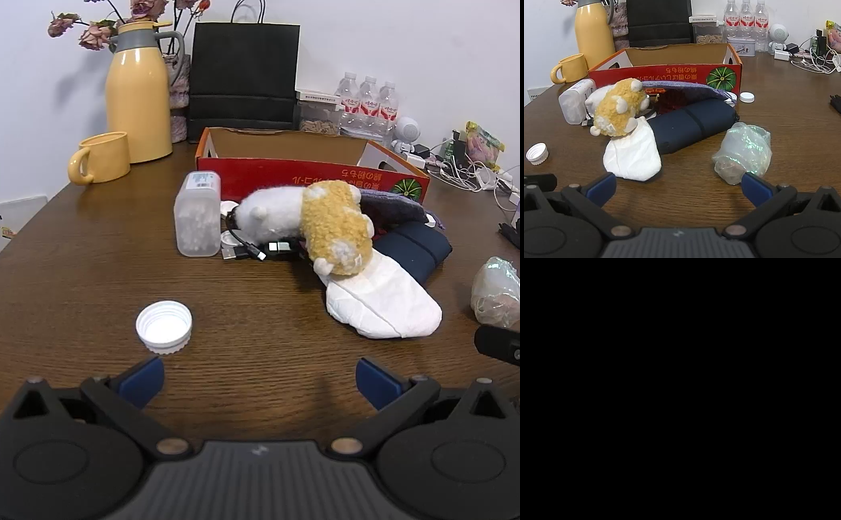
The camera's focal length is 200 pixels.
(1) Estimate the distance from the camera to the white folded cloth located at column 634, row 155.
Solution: 0.233 m
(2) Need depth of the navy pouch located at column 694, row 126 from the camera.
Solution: 0.270 m
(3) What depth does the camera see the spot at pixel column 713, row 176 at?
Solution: 0.229 m
